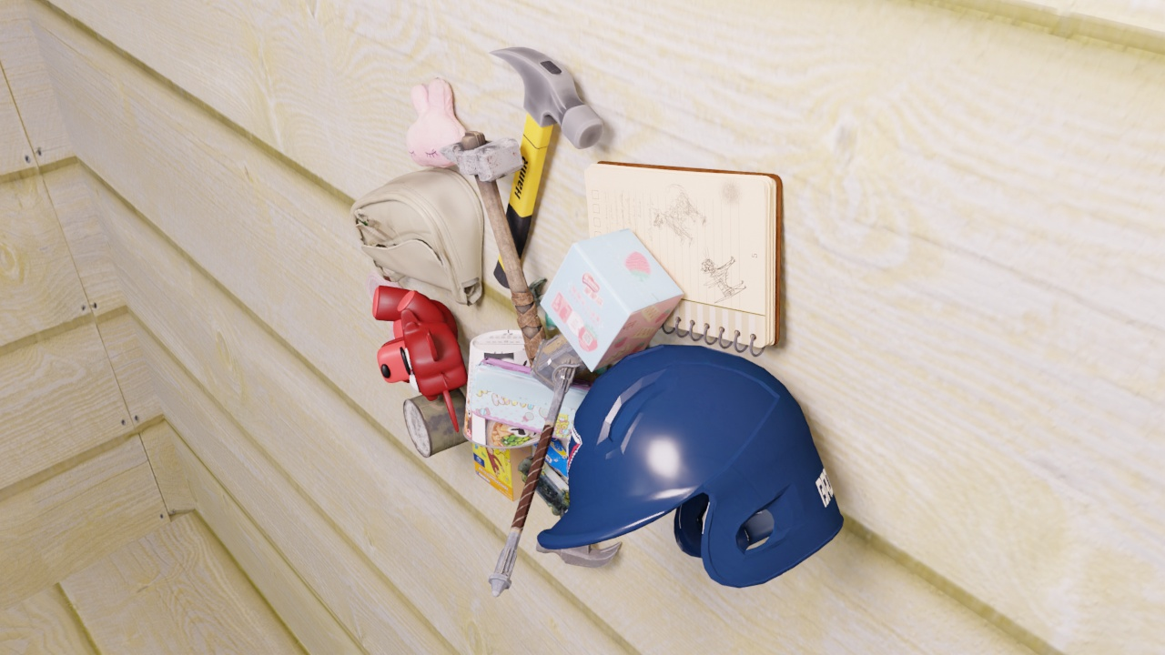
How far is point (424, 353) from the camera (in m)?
1.065
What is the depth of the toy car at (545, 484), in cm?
117.0
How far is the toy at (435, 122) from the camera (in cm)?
101.3
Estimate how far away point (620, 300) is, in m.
0.776
